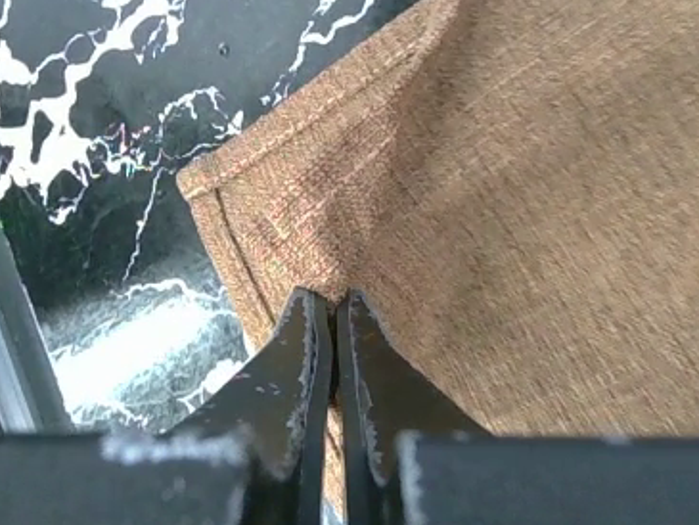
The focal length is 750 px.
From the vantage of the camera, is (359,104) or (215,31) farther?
(215,31)

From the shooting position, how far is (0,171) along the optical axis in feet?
0.81

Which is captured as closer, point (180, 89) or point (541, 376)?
point (541, 376)

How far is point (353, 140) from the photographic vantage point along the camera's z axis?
0.18 meters

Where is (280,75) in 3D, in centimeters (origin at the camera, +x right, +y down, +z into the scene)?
(-1.8, -4.9, 19.3)

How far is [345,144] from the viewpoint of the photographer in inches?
6.99

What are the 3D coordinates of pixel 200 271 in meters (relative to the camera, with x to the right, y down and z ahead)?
(-0.042, 0.002, 0.211)

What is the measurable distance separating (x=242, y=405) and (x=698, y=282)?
0.338ft

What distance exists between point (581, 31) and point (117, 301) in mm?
151

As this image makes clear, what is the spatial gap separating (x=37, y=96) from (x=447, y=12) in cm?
14.2

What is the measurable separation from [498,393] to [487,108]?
64 millimetres

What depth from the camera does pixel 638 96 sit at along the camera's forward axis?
0.495 feet

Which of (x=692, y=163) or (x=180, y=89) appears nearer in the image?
(x=692, y=163)

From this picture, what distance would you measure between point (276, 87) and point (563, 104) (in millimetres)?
75

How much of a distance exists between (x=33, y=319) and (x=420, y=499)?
237 mm

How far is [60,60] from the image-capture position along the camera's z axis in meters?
0.23

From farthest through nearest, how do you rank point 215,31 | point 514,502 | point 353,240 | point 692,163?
1. point 215,31
2. point 353,240
3. point 692,163
4. point 514,502

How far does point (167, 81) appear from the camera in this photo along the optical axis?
211mm

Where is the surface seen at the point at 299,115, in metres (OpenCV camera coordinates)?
(-0.012, -0.037, 0.185)

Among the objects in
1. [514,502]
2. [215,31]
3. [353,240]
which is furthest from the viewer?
[215,31]

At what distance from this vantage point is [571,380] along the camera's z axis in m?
0.16

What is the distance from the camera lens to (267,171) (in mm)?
190

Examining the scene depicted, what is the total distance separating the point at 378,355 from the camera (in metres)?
0.10
